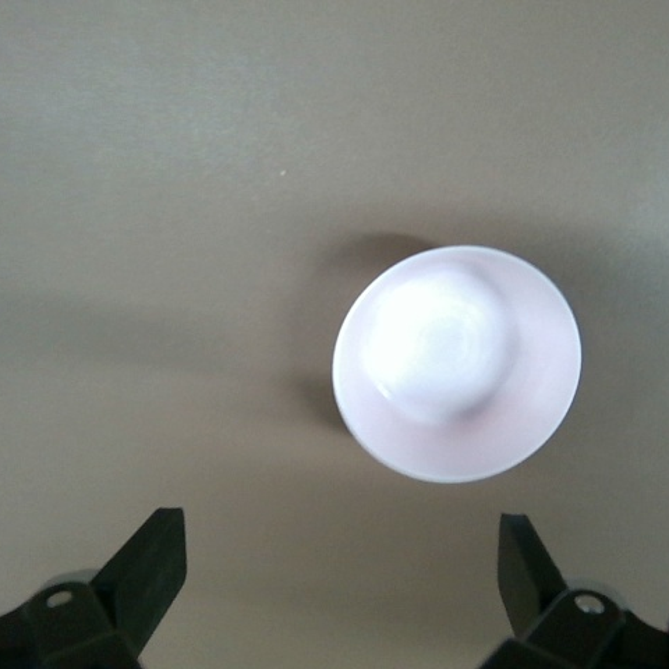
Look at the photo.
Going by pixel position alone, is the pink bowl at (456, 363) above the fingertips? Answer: yes
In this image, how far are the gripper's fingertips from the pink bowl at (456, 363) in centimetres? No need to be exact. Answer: 15
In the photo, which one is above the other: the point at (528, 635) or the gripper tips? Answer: the gripper tips
